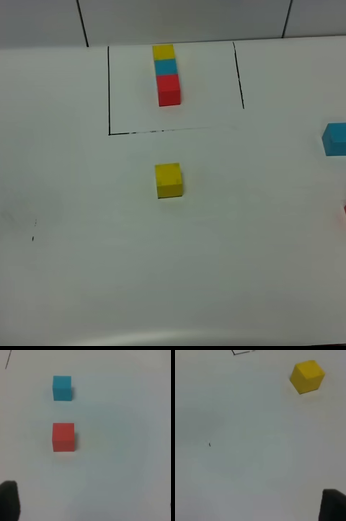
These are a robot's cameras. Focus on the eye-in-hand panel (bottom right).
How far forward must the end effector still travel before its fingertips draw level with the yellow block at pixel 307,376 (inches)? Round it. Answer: 14 in
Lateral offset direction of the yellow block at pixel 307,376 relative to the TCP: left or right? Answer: right
